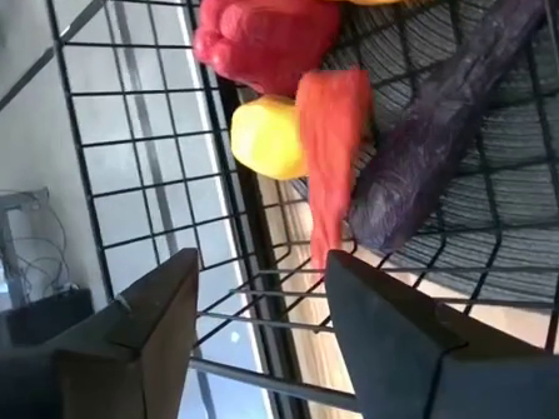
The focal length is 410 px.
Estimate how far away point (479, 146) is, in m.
0.193
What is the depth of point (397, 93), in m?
0.217
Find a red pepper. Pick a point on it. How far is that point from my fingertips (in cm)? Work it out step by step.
Where the fingertips would meet: pixel (270, 269), depth ≈ 11.0 cm
Red pepper: pixel (268, 31), depth ≈ 19.9 cm
Forward = object depth − fingertip depth = 19.9 − 11.0 = 8.9 cm
Right of the fingertips ≈ 0.7 cm
Down from the fingertips ≈ -10.1 cm
Straight-line distance = √(forward² + right² + down²) = √(8.9² + 0.7² + (-10.1)²) = 13.5 cm
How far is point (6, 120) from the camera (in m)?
3.025
